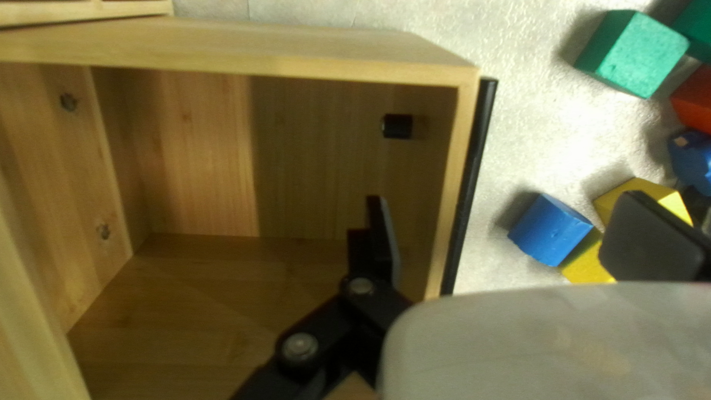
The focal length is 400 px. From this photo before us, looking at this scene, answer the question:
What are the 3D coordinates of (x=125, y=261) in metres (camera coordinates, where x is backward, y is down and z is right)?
(-0.259, 0.038, -0.148)

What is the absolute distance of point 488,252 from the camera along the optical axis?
0.323 metres

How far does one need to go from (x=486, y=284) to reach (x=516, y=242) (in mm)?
61

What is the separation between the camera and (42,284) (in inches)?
5.74

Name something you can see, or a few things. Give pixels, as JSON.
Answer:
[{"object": "drawer", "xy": [451, 148]}]

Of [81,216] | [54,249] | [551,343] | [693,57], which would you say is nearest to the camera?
[551,343]

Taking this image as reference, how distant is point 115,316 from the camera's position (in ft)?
0.716

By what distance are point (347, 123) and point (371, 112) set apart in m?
0.018

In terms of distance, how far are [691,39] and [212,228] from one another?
0.326 m

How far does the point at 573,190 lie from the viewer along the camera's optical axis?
0.974 ft

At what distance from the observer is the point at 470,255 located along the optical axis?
324 mm

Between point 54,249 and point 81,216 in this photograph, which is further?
point 81,216

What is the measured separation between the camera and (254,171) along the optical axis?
27.8cm

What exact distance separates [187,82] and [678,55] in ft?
0.951

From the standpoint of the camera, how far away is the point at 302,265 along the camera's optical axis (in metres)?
0.274

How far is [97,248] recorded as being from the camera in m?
0.228

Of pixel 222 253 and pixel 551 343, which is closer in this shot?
pixel 551 343

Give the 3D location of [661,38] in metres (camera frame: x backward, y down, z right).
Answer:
(-0.223, -0.092, 0.173)
